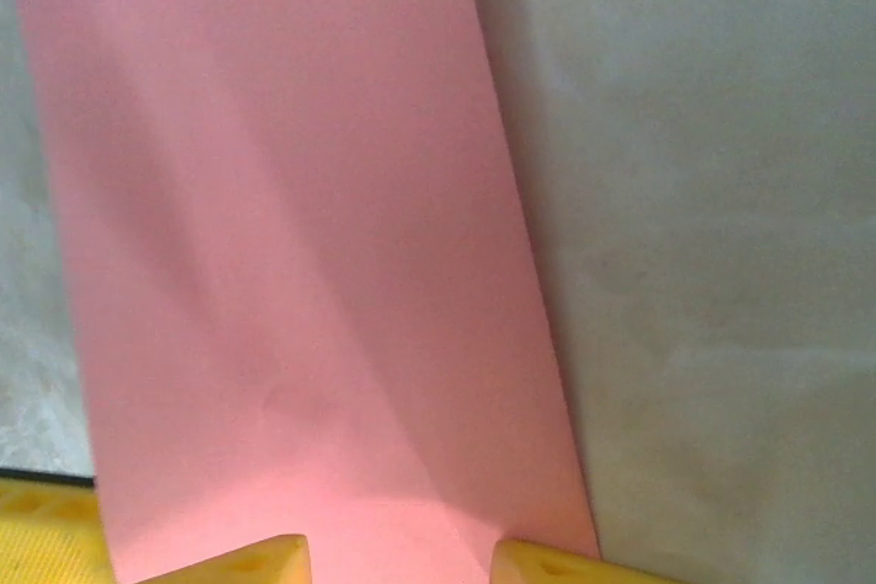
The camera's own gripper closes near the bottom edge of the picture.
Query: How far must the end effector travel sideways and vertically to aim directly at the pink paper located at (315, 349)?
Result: left 18 mm, up 26 mm
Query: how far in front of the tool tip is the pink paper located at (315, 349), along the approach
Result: 26 mm
